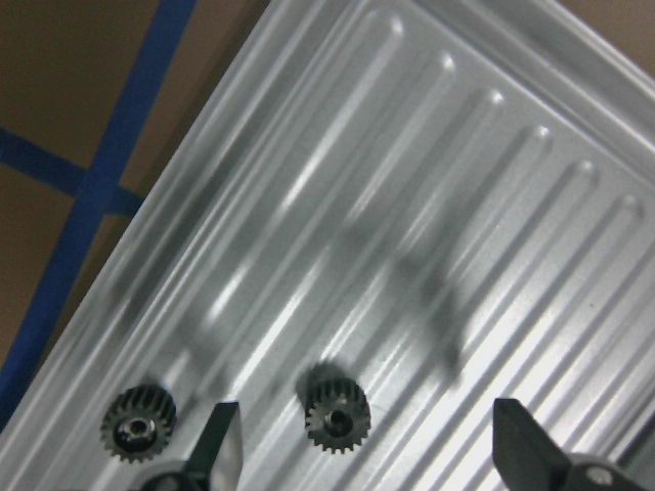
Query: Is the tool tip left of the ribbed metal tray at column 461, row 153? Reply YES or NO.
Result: YES
